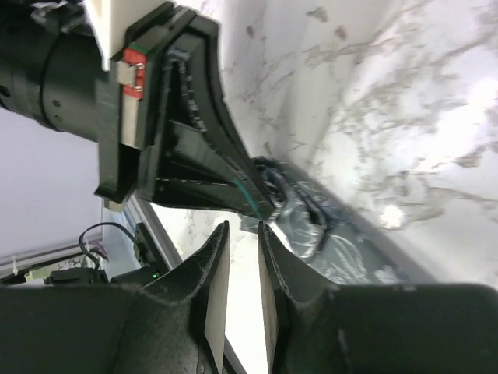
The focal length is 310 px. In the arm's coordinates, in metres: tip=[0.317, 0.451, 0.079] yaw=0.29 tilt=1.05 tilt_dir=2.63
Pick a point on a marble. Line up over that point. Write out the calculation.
Marble: pixel (370, 93)
Spot straight below the gripper: (319, 209)
Error right in the image ≈ 0.026 m
Error up in the image ≈ 0.066 m
Image right, in the arm's axes = (cos(yaw), sin(yaw)) = (cos(0.29), sin(0.29)) = (0.958, 0.286)
Image up, in the arm's axes = (-sin(yaw), cos(yaw)) = (-0.286, 0.958)
Move = error right * image right + error up * image up = 0.026 * (0.958, 0.286) + 0.066 * (-0.286, 0.958) = (0.006, 0.071) m
Target = tip + move = (0.317, 0.451) + (0.006, 0.071) = (0.323, 0.522) m
Length of the move = sqrt(0.006^2 + 0.071^2) = 0.071 m
Lined up already (within 0.02 m)? 0.071 >= 0.02, so no
